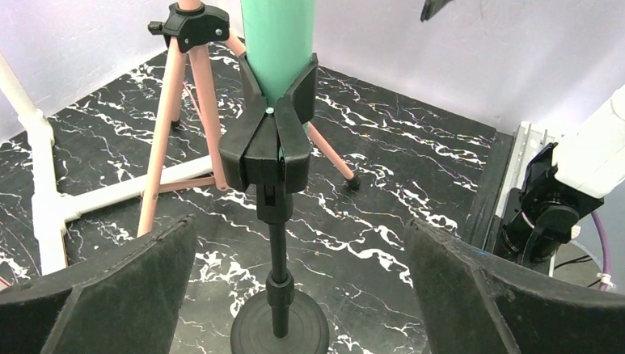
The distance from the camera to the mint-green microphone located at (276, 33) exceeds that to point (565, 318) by 97 mm.
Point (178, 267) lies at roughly 128 mm from the camera.
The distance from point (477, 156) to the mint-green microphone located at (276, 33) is 553 mm.
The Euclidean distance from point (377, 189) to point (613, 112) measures 295 mm.
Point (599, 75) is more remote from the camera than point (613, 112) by 244 mm.
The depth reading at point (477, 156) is 616 mm.
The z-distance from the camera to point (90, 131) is 590 mm.
